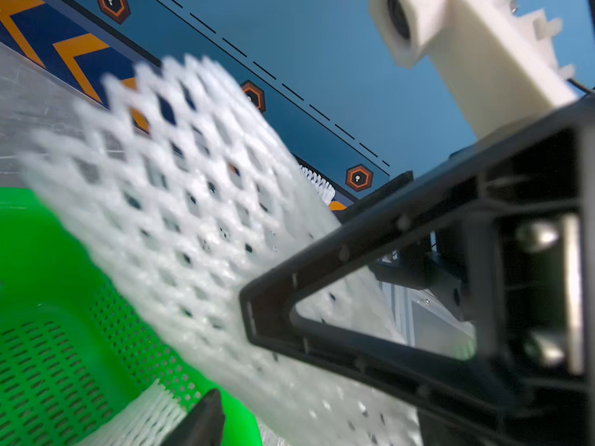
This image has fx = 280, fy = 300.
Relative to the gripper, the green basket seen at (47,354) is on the left.
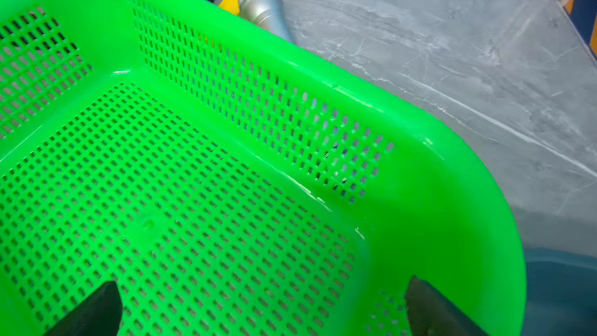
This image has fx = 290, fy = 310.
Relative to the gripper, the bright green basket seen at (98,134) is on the left.
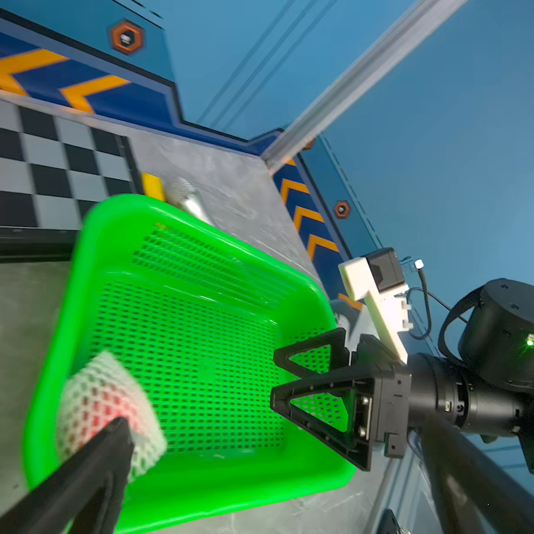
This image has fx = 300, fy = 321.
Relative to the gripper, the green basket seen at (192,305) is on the left.
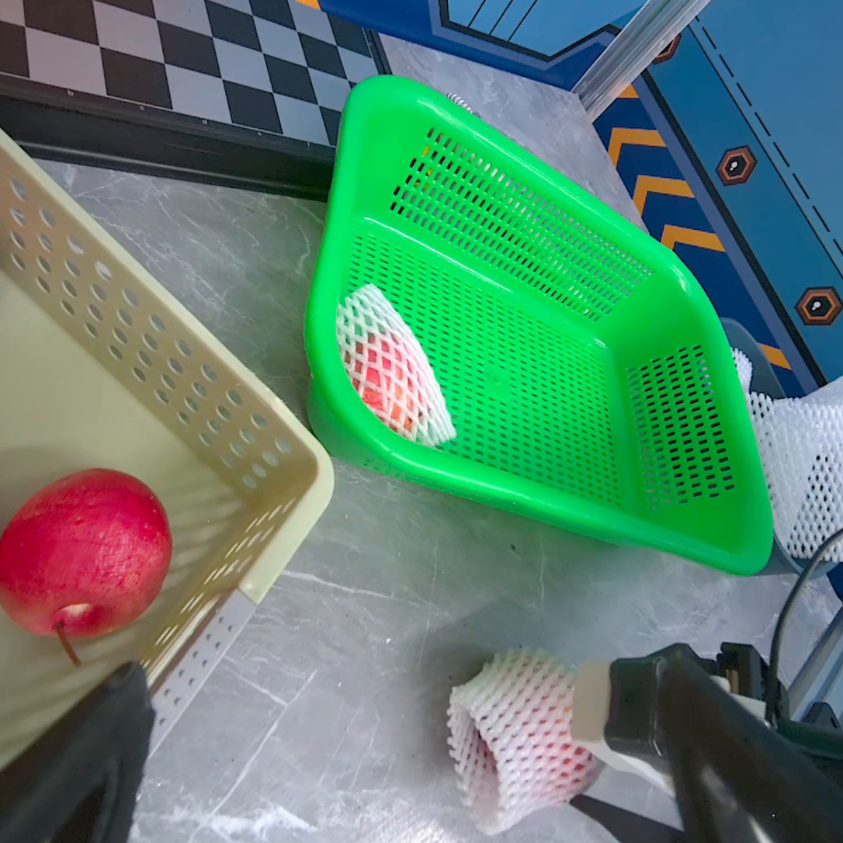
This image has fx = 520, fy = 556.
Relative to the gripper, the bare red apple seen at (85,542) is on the left.
